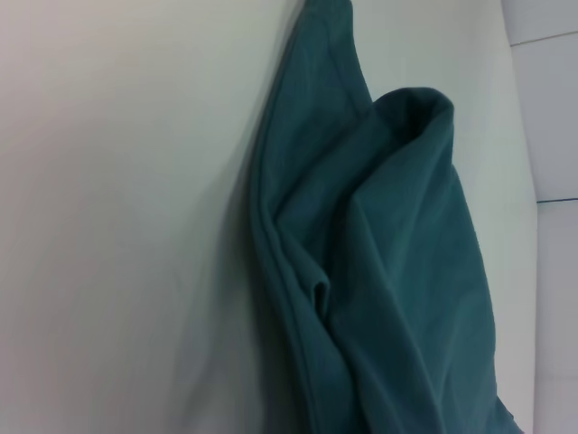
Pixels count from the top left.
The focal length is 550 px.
Question: Tell me how much more distant pixel column 492, row 274 is than pixel column 376, row 71.
Answer: 0.295 metres

Question: For my depth test, please say which of pixel column 135, row 68 and pixel column 62, row 136 is the farther object.
Answer: Pixel column 135, row 68

Question: Determine the distance from pixel column 441, row 40 to pixel column 164, row 30.
Answer: 0.370 metres

Question: From this vantage point, how far off is pixel column 501, row 59?
Answer: 0.810 metres

Question: camera to pixel column 164, row 30 distance pls
Answer: 0.165 metres

Question: Depth of pixel column 441, row 40 from the viewer?
Answer: 0.478 metres

